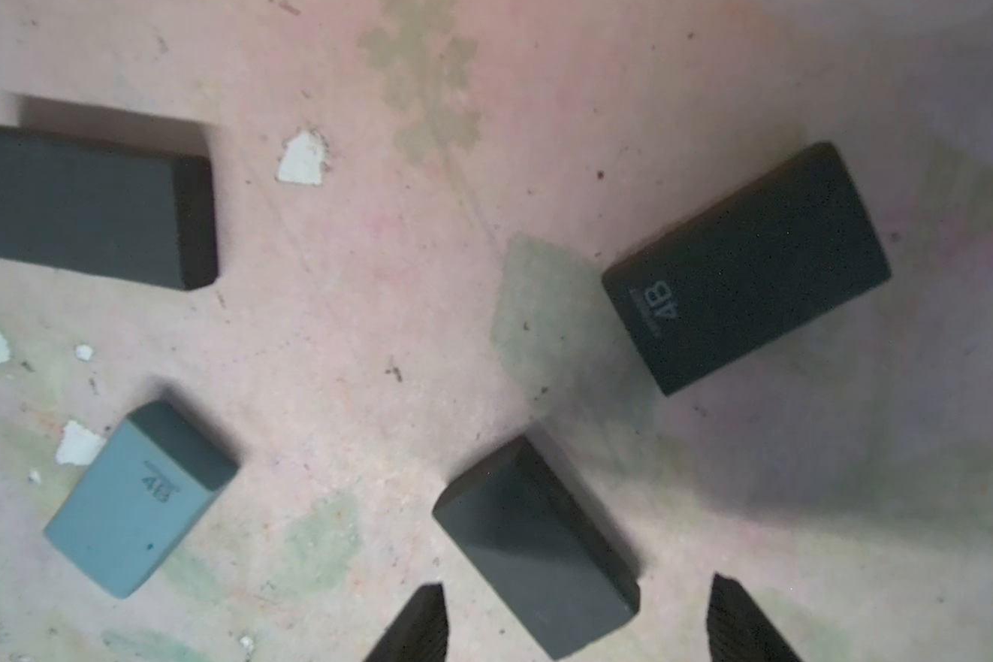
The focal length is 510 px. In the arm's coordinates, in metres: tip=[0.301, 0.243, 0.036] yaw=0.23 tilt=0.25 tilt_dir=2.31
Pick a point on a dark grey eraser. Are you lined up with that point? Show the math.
Dark grey eraser: at (535, 557)
Spot straight below the gripper: (574, 552)
Error right in the picture ≈ -0.009 m
Error up in the picture ≈ -0.002 m
Picture right, in the arm's axes = (cos(yaw), sin(yaw)) = (cos(0.23), sin(0.23)) = (0.974, 0.228)
Picture up, in the arm's axes = (-sin(yaw), cos(yaw)) = (-0.228, 0.974)
Move = error right × picture right + error up × picture up = -0.009 × (0.974, 0.228) + (-0.002) × (-0.228, 0.974) = (-0.008, -0.004) m
Target = tip + move = (0.301, 0.243) + (-0.008, -0.004) = (0.293, 0.239) m
Distance to move = √((-0.008)² + (-0.004)²) = 0.009 m
Lined up (within 0.02 m)? 0.009 < 0.02, so yes
